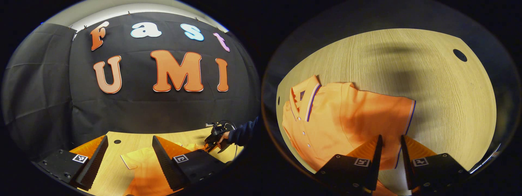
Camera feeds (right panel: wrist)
As for the orange polo shirt at (329, 120) and the wooden table at (432, 81), the farther away is the wooden table.
The sleeve at (392, 116) sits 5.3 inches from the camera.
The direct distance between the sleeve at (392, 116) and the orange polo shirt at (329, 120) works out to 4.5 inches.
Comparing how far point (442, 96) and point (444, 52) are from the camera, the farther is point (444, 52).
